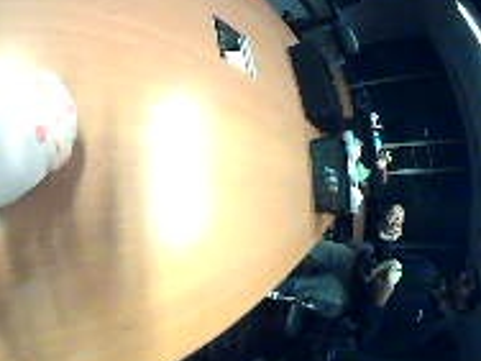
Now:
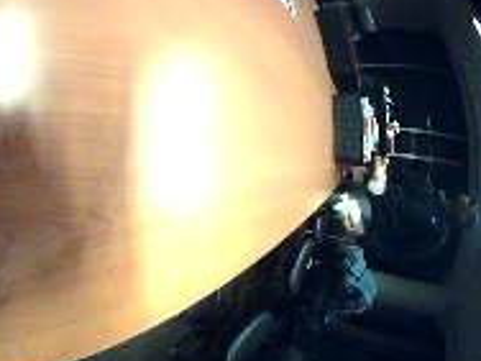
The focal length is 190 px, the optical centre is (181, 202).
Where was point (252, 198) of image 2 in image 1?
[169, 310]
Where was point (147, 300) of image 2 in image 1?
out of view
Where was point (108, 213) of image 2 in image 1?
[32, 344]
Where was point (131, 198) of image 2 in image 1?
[44, 335]
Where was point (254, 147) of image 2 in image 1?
[167, 268]
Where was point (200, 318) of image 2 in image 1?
out of view
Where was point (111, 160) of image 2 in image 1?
[25, 316]
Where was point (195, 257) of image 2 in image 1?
out of view
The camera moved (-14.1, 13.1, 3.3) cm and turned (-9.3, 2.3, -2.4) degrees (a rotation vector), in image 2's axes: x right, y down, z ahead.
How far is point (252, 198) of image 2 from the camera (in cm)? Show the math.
In image 1: (169, 310)
Lens distortion: too large to triangulate
Estimated depth ≈ 27.2 cm
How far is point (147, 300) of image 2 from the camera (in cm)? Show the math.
In image 1: out of view, so can't triangulate
Estimated depth ≈ 18.0 cm
